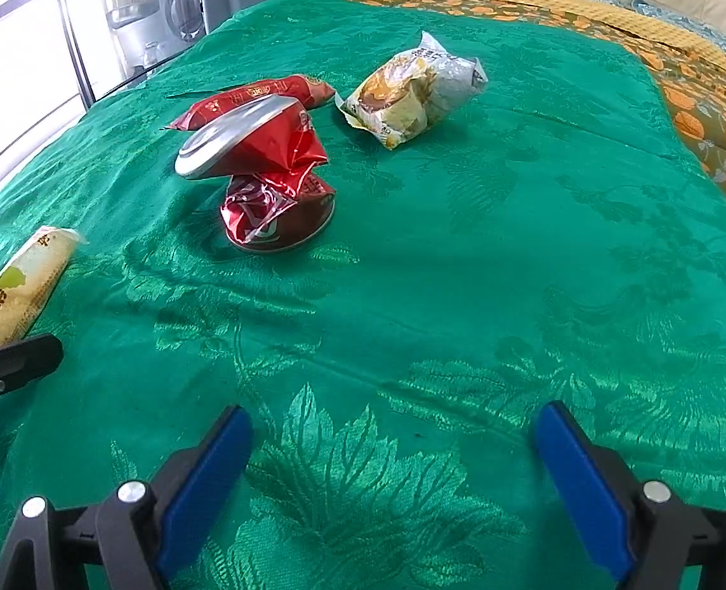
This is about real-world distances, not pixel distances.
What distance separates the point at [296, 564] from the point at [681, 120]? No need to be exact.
52cm
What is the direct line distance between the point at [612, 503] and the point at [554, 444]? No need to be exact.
3cm
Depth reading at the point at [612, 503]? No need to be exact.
6cm
